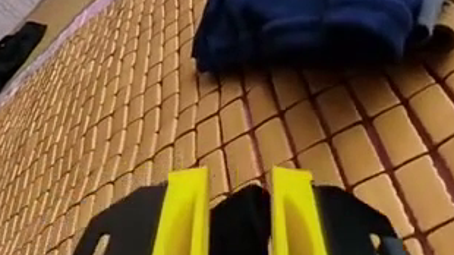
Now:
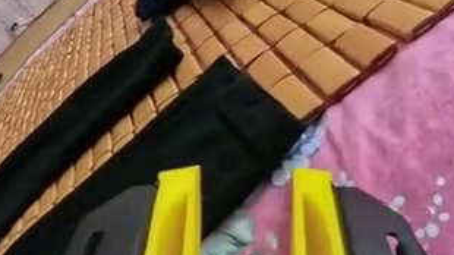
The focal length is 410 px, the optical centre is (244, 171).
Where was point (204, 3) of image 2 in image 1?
[292, 102]
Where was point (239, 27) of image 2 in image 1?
hidden
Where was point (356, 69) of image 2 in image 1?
out of view
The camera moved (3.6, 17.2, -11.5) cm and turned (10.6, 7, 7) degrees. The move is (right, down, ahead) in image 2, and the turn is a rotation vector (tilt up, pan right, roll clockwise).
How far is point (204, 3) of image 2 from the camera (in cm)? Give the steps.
Match in image 1: (292, 102)
Lens distortion: too large to triangulate
Depth ≈ 39.4 cm
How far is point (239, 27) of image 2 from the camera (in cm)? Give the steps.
Match in image 1: hidden, so can't triangulate
Depth ≈ 31.3 cm
